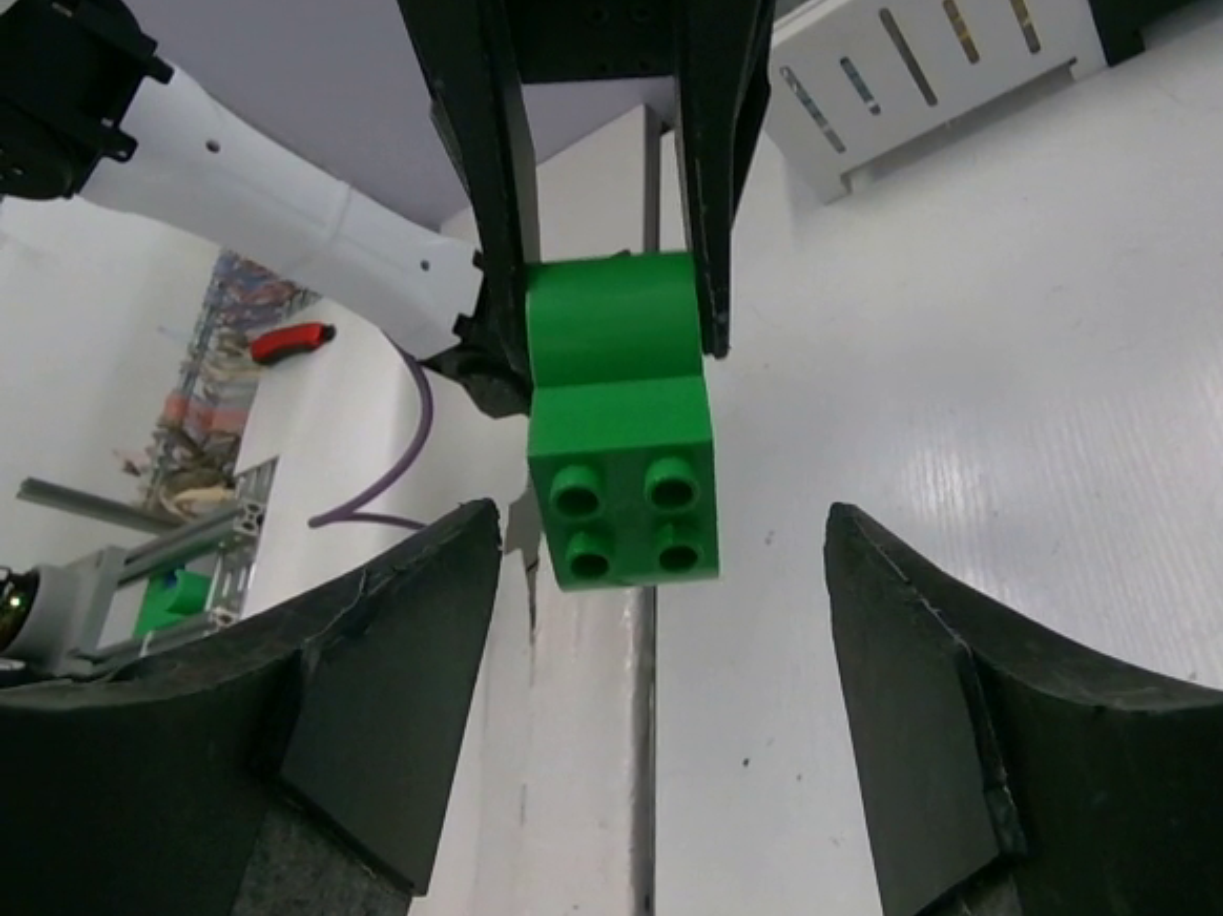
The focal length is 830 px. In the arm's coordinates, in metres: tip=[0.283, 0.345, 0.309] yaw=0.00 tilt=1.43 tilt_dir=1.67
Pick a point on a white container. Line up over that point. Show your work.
White container: pixel (936, 53)
Where the gripper would land: (659, 517)
Gap right in the picture ≈ 0.024 m
Gap up in the picture ≈ 0.358 m
Picture right, in the arm's axes = (cos(yaw), sin(yaw)) = (cos(0.00), sin(0.00)) = (1.000, 0.000)
Picture up, in the arm's axes = (-sin(yaw), cos(yaw)) = (0.000, 1.000)
Move = gap right * picture right + gap up * picture up = 0.024 * (1.000, 0.000) + 0.358 * (0.000, 1.000) = (0.024, 0.358) m
Target = tip + move = (0.283, 0.345) + (0.024, 0.358) = (0.307, 0.703) m
Length of the move = sqrt(0.024^2 + 0.358^2) = 0.359 m
Lined up before moving (within 0.02 m)? 0.359 >= 0.02, so no
